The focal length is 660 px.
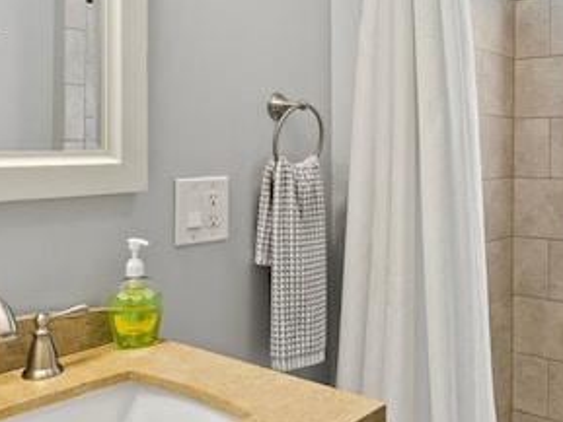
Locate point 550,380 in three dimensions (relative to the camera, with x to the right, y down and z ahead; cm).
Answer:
(98, 62, 237)

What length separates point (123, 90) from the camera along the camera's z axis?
1.21 m

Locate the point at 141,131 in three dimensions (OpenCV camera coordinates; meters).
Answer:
(-0.25, -0.15, 1.25)

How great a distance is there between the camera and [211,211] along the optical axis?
1.41 m

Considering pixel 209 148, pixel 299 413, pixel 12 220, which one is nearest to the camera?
pixel 299 413

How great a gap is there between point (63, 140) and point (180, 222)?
29 cm

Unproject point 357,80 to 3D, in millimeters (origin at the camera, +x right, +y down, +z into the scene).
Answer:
(183, -312, 1553)

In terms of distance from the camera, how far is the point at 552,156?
7.53ft

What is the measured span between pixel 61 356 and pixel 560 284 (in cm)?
179

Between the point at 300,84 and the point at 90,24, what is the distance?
22.0 inches

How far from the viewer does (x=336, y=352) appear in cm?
173

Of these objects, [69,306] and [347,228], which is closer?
[69,306]

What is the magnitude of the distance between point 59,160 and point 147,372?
0.38 metres

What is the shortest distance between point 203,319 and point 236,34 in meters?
0.61

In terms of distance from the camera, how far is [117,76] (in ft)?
3.96

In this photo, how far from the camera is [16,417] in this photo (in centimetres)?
98

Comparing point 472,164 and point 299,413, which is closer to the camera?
point 299,413

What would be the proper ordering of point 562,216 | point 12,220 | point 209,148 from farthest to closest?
point 562,216
point 209,148
point 12,220

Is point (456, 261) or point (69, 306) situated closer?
point (69, 306)

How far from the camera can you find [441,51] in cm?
145

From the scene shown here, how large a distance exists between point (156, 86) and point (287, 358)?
64 cm

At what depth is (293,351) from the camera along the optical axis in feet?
4.87

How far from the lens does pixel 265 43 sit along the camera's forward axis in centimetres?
150
